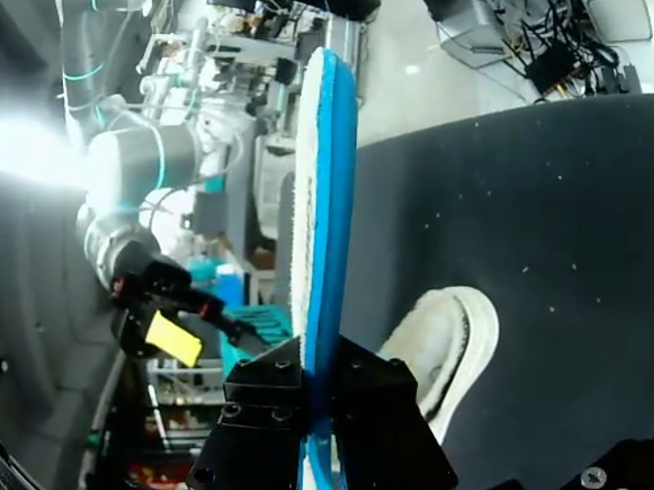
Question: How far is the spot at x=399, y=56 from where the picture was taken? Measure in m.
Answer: Approximately 1.324 m.

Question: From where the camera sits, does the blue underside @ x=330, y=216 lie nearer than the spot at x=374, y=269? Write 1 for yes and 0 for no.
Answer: 1

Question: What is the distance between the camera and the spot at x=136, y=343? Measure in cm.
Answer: Approximately 22.6 cm.

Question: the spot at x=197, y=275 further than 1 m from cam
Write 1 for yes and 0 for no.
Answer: 1

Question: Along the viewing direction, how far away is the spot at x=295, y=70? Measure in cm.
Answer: Approximately 198.3 cm.

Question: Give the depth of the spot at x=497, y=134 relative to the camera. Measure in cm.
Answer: Approximately 19.9 cm.

